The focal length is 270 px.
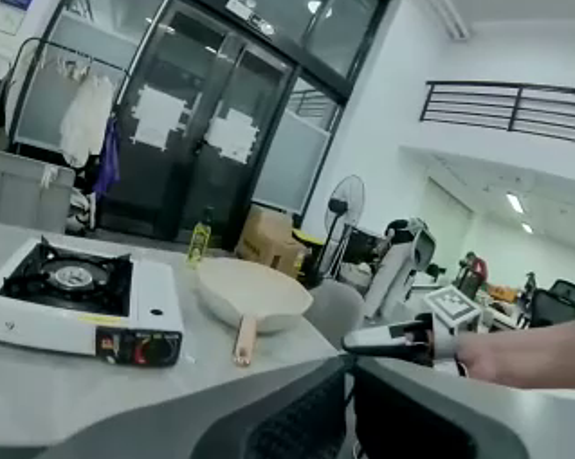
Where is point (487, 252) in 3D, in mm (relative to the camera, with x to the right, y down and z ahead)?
(4672, 568, 5316)

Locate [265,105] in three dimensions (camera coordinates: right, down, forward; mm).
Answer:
(-304, -1527, 3257)

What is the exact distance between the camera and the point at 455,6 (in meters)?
3.176

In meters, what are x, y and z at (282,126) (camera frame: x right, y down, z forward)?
(-0.099, -1.333, 3.471)

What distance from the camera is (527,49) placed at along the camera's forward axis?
8.779ft

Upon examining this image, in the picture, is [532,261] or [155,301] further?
[532,261]

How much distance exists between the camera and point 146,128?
2719 mm

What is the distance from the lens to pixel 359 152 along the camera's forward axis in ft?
12.295

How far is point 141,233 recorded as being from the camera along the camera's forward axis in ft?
9.875

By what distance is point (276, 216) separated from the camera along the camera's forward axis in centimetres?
333.9

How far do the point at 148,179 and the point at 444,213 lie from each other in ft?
18.046

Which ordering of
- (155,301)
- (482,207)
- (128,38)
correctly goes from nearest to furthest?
1. (155,301)
2. (128,38)
3. (482,207)

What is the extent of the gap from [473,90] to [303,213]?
3291 mm

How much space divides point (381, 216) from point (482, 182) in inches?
81.99

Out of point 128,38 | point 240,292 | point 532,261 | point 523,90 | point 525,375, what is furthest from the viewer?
point 532,261

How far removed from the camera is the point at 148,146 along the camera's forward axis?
2.786m

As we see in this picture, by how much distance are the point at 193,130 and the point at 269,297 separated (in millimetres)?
2650

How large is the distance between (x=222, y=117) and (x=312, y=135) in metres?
1.287

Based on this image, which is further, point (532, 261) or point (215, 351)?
point (532, 261)

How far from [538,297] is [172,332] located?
2633 millimetres

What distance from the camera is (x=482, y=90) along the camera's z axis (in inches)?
126.00

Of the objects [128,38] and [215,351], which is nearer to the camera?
[215,351]

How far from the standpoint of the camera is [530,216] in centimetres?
428.1
